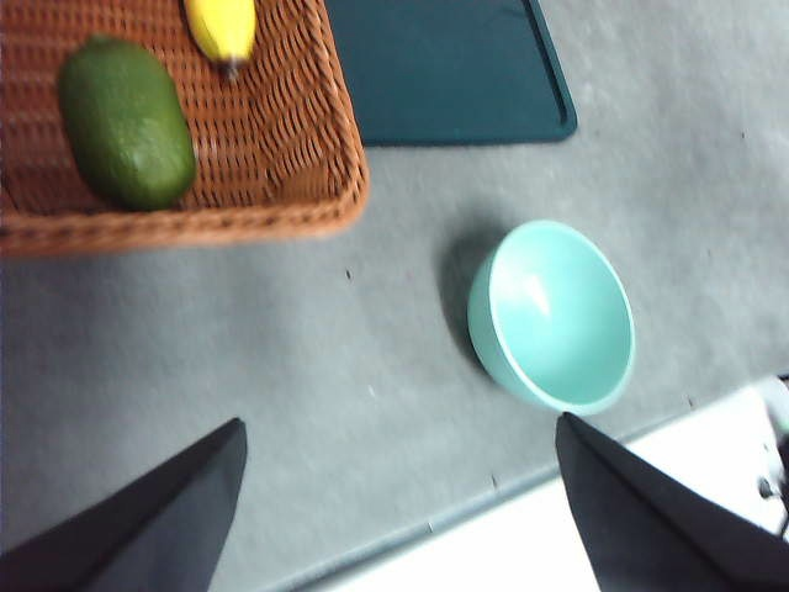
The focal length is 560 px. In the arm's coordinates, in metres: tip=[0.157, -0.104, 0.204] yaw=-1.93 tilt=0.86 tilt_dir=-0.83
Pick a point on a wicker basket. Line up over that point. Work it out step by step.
Wicker basket: at (275, 135)
Spot straight below the gripper: (230, 484)
Offset right in the picture ≈ -0.001 m
Offset up in the picture ≈ 0.189 m
Picture right, in the arm's axes = (cos(yaw), sin(yaw)) = (cos(-1.93), sin(-1.93)) = (-0.352, -0.936)
Picture up, in the arm's axes = (-sin(yaw), cos(yaw)) = (0.936, -0.352)
Move = offset right × picture right + offset up × picture up = -0.001 × (-0.352, -0.936) + 0.189 × (0.936, -0.352) = (0.177, -0.066) m
New position = tip + move = (0.157, -0.104) + (0.177, -0.066) = (0.334, -0.170) m
Length of the move = √(0.177² + (-0.066)²) = 0.189 m
Lined up before the move (within 0.02 m)? 0.189 ≥ 0.02, so no
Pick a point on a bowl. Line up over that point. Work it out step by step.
Bowl: at (551, 332)
Spot straight below the gripper: (230, 484)
Offset right in the picture ≈ 0.214 m
Offset up in the picture ≈ 0.108 m
Picture right, in the arm's axes = (cos(yaw), sin(yaw)) = (cos(-1.93), sin(-1.93)) = (-0.352, -0.936)
Picture up, in the arm's axes = (-sin(yaw), cos(yaw)) = (0.936, -0.352)
Move = offset right × picture right + offset up × picture up = 0.214 × (-0.352, -0.936) + 0.108 × (0.936, -0.352) = (0.026, -0.238) m
New position = tip + move = (0.157, -0.104) + (0.026, -0.238) = (0.183, -0.342) m
Length of the move = √(0.026² + (-0.238)²) = 0.239 m
Lined up before the move (within 0.02 m)? 0.239 ≥ 0.02, so no
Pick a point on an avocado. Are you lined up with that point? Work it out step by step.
Avocado: at (127, 130)
Spot straight below the gripper: (230, 484)
Offset right in the picture ≈ -0.072 m
Offset up in the picture ≈ 0.140 m
Picture right, in the arm's axes = (cos(yaw), sin(yaw)) = (cos(-1.93), sin(-1.93)) = (-0.352, -0.936)
Picture up, in the arm's axes = (-sin(yaw), cos(yaw)) = (0.936, -0.352)
Move = offset right × picture right + offset up × picture up = -0.072 × (-0.352, -0.936) + 0.140 × (0.936, -0.352) = (0.156, 0.018) m
New position = tip + move = (0.157, -0.104) + (0.156, 0.018) = (0.313, -0.086) m
Length of the move = √(0.156² + 0.018²) = 0.157 m
Lined up (within 0.02 m)? 0.157 ≥ 0.02, so no
